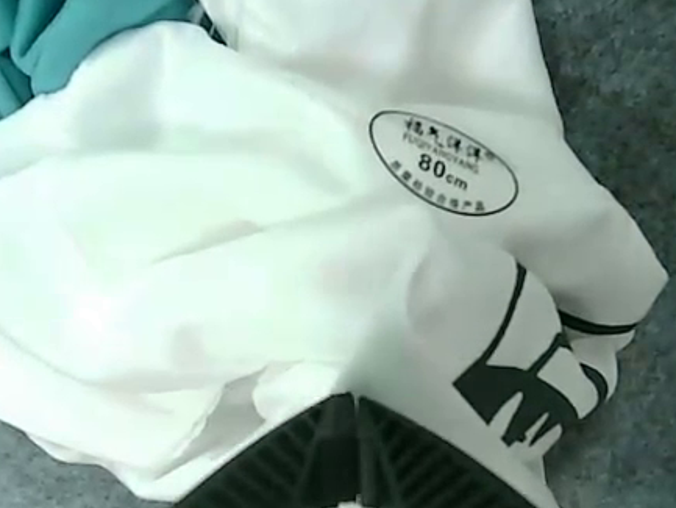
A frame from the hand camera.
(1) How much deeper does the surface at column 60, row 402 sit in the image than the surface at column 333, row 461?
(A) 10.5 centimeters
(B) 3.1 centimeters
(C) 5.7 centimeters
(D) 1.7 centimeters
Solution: C
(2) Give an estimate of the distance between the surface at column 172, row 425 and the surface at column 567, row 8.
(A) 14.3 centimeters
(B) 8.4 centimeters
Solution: A
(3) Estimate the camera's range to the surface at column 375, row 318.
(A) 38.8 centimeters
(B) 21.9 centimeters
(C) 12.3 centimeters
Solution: C
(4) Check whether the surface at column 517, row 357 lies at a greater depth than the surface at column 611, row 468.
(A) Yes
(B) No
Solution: B
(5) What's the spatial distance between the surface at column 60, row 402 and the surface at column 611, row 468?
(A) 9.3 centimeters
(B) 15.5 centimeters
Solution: B
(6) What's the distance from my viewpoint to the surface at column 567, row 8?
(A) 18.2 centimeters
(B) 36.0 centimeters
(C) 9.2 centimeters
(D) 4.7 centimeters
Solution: A
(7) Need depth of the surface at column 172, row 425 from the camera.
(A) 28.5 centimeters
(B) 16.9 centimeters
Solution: B
